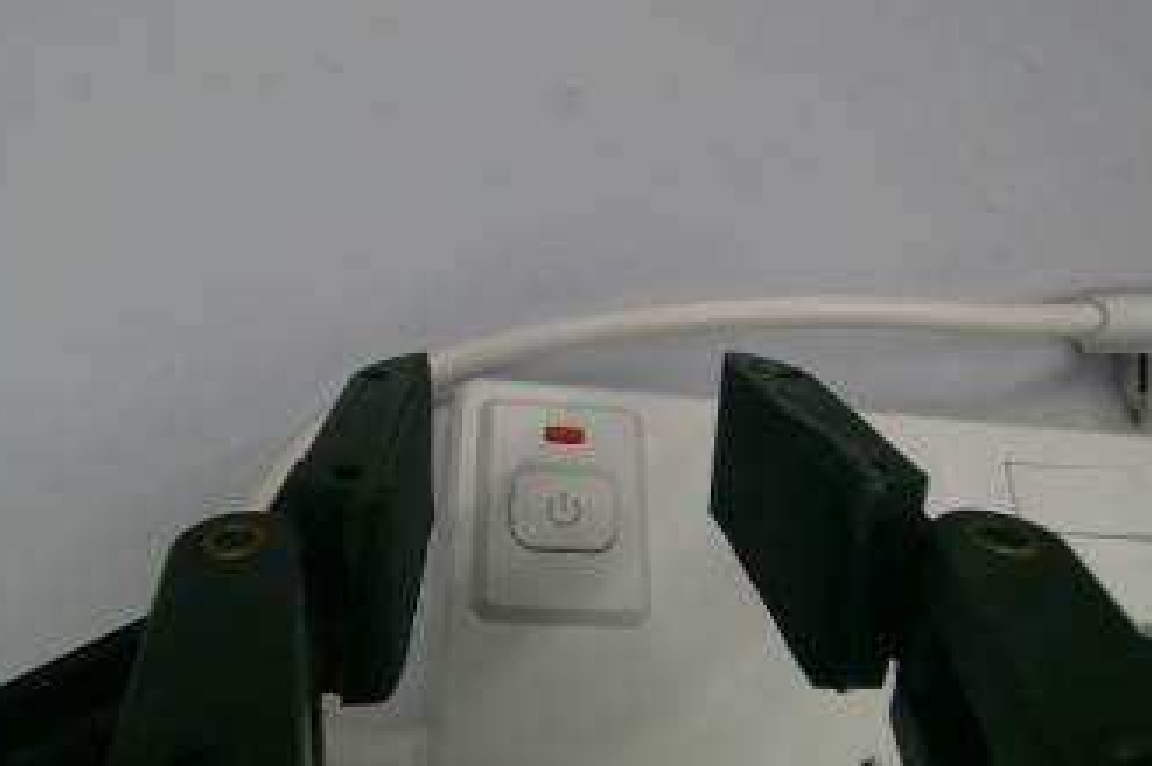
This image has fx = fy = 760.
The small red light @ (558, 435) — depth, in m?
Depth: 0.132 metres.
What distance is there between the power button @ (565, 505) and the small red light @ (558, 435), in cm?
~1.3 centimetres
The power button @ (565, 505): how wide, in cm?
About 1.8 centimetres across.
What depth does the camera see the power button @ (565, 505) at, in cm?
It's 12.6 centimetres away.
